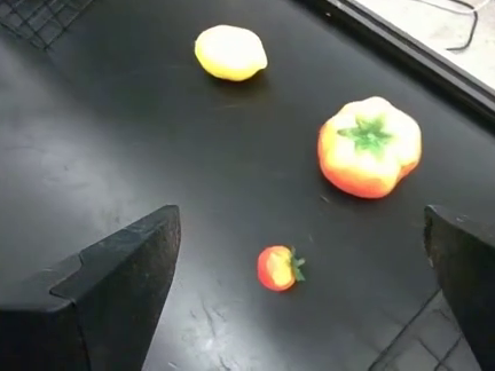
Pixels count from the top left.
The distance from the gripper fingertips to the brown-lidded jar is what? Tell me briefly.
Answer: I don't see a brown-lidded jar.
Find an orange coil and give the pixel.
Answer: I can't tell, because I don't see any orange coil.
